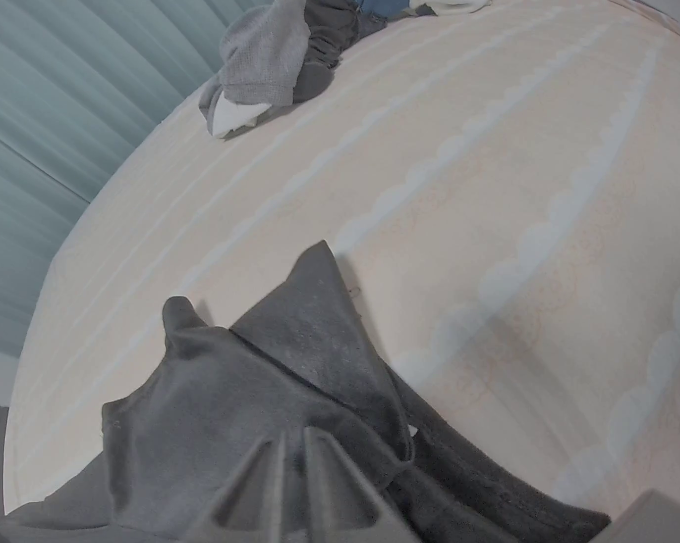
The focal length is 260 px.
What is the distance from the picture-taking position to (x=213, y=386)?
110 mm

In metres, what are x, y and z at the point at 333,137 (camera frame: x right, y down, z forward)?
(-0.003, -0.115, 0.211)

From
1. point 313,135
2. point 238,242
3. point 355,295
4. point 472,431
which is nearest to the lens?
point 472,431

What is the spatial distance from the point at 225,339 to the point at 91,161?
1657mm

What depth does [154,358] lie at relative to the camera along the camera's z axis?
0.160m

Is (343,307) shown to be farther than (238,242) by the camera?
No

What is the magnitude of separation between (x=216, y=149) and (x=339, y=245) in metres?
0.277

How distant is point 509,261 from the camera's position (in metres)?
0.112

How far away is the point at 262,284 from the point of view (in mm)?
156

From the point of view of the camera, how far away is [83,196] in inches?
39.78

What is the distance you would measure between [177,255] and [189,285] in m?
0.054

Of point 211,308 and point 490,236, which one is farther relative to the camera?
point 211,308

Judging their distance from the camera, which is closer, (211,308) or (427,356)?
(427,356)

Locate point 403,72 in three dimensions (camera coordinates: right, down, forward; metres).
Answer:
(0.072, -0.204, 0.232)

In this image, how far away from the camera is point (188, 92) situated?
1.076m

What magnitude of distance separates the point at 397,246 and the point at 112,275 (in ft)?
1.254

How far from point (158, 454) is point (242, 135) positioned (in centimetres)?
34.5

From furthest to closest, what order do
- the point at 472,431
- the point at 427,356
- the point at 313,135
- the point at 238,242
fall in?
1. the point at 313,135
2. the point at 238,242
3. the point at 427,356
4. the point at 472,431

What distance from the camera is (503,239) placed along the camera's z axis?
117 millimetres

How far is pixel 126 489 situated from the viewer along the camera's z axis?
0.296ft

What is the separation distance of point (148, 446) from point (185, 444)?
0.036 m

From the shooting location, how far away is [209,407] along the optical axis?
107 millimetres

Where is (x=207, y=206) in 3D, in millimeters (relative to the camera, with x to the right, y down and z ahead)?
(-132, -70, 237)
